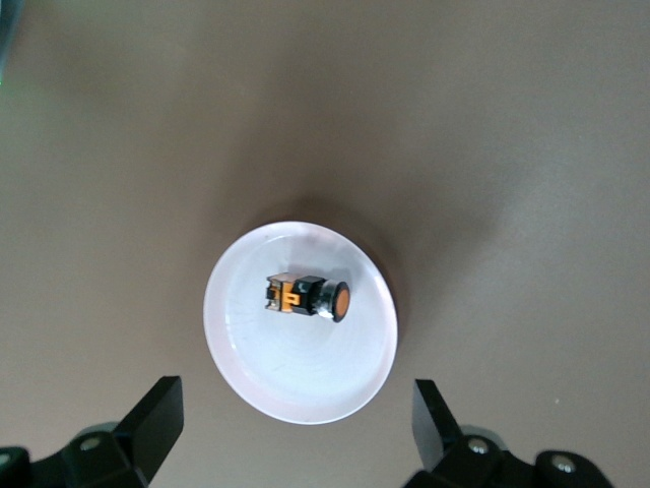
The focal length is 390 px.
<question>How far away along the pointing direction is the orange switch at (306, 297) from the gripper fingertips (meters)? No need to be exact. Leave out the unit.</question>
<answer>0.16</answer>
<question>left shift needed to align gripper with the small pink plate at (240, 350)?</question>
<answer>Yes</answer>
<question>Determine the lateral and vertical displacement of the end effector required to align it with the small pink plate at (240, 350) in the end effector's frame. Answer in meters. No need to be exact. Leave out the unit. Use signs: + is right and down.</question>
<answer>-0.07, 0.07</answer>
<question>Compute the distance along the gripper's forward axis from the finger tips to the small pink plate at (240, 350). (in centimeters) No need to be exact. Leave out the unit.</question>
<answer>22</answer>
